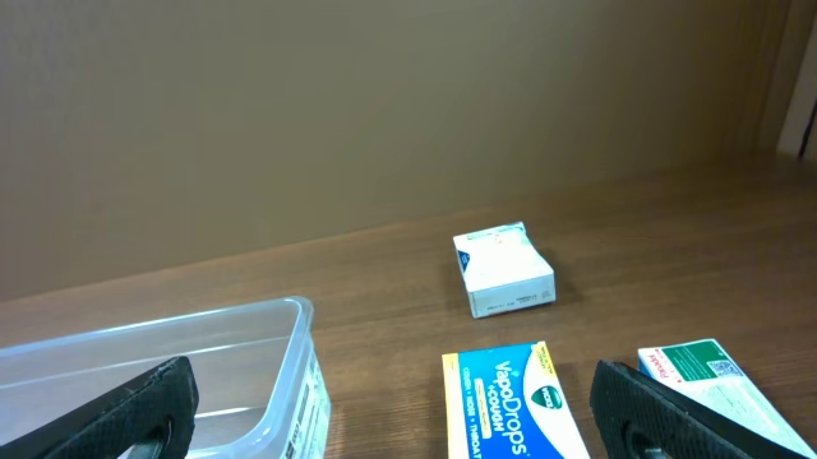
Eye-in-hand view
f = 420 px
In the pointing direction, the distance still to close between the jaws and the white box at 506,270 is 272 millimeters.
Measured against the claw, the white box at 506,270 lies right.
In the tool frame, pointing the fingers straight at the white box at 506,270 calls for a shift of 95 millimeters right and 130 millimeters down.
